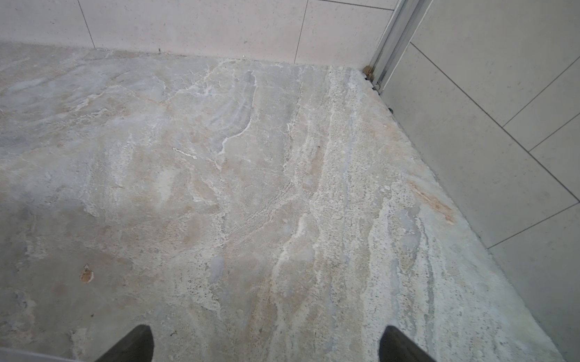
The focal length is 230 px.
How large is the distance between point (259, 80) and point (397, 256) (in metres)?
0.278

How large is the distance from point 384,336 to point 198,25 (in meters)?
0.412

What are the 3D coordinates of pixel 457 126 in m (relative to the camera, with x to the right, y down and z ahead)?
(0.220, -0.065, 0.355)

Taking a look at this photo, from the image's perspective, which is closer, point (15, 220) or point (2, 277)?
point (2, 277)

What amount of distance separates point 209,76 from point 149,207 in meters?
0.213

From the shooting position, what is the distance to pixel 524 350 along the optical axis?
19.1 cm

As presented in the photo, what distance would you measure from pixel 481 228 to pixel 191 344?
13.90 inches

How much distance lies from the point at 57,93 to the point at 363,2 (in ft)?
1.404

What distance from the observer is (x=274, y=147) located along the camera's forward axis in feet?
0.879

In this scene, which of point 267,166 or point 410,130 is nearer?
point 267,166

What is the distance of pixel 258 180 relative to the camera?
0.232 m

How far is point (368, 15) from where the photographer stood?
41.6 centimetres

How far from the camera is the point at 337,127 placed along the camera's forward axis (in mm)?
321

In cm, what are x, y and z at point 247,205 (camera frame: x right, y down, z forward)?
(-4.1, 2.2, 21.0)

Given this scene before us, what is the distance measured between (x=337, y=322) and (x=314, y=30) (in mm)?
397

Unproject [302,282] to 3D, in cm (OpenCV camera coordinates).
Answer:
(0.8, 7.4, 17.8)

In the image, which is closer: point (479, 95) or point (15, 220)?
point (15, 220)

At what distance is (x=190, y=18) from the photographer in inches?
13.52

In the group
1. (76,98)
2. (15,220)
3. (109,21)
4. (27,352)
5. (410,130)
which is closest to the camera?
(27,352)

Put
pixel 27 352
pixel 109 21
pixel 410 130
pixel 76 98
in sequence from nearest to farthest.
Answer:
1. pixel 27 352
2. pixel 76 98
3. pixel 109 21
4. pixel 410 130

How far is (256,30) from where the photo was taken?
14.90 inches

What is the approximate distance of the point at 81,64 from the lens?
28.6cm

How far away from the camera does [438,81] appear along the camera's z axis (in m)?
0.387
